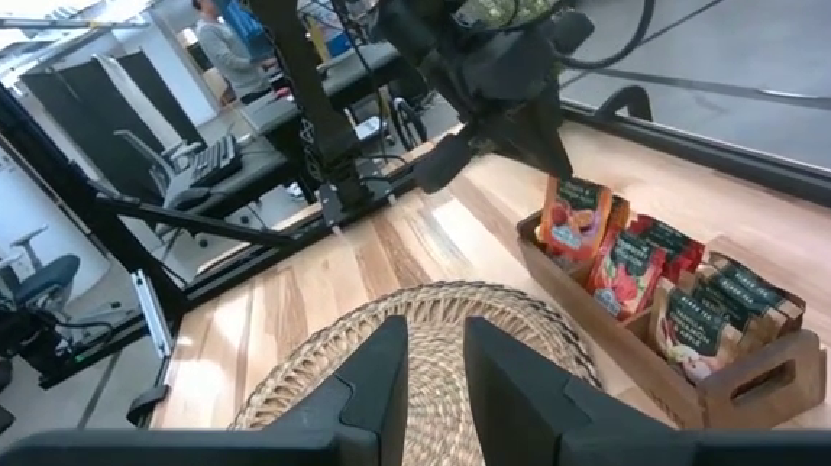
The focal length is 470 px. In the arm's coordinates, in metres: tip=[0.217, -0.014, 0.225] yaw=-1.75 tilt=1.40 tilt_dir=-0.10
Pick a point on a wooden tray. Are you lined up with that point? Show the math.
Wooden tray: at (760, 391)
Going straight down, the gripper lands: below the image
Error right in the image ≈ 0.130 m
Error up in the image ≈ 0.098 m
Image right, in the arm's axes = (cos(yaw), sin(yaw)) = (cos(-1.75), sin(-1.75)) = (-0.178, -0.984)
Image up, in the arm's axes = (-sin(yaw), cos(yaw)) = (0.984, -0.178)
Move = error right · image right + error up · image up = 0.130 · (-0.178, -0.984) + 0.098 · (0.984, -0.178) = (0.073, -0.145) m
New position = tip + move = (0.217, -0.014) + (0.073, -0.145) = (0.290, -0.159) m
Length of the move = √(0.073² + (-0.145)²) = 0.162 m
Lined up (within 0.02 m)? 0.162 ≥ 0.02, so no
